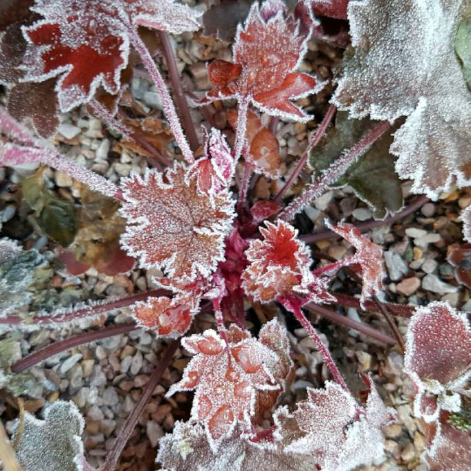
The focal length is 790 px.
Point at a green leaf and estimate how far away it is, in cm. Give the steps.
Pixel: (367, 166)
Edges: (331, 129), (398, 209)
Size in the image = sqrt((398 - 331)**2 + (209 - 129)**2) = 104 px
True size ~ 3.8 cm
Distance from the camera = focal length * true size / size in the image = 790 * 3.8 / 104 = 28.9 cm
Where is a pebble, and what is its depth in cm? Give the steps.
Pixel: (437, 285)
Edges: (422, 279), (455, 291)
Size in the image = sqrt((455 - 422)**2 + (291 - 279)**2) = 35 px
True size ~ 1.4 cm
Distance from the camera = focal length * true size / size in the image = 790 * 1.4 / 35 = 31.6 cm
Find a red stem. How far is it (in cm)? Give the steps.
Pixel: (369, 223)
Edges: (305, 242), (429, 200)
Size in the image = sqrt((429 - 305)**2 + (242 - 200)**2) = 131 px
True size ~ 5.0 cm
Distance from the camera = focal length * true size / size in the image = 790 * 5.0 / 131 = 30.2 cm
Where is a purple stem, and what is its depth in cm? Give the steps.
Pixel: (163, 94)
Edges: (130, 27), (192, 162)
Size in the image = sqrt((192 - 130)**2 + (162 - 27)**2) = 149 px
True size ~ 4.8 cm
Distance from the camera = focal length * true size / size in the image = 790 * 4.8 / 149 = 25.4 cm
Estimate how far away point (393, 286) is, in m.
0.308
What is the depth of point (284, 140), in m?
0.311
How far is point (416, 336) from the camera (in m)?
0.249
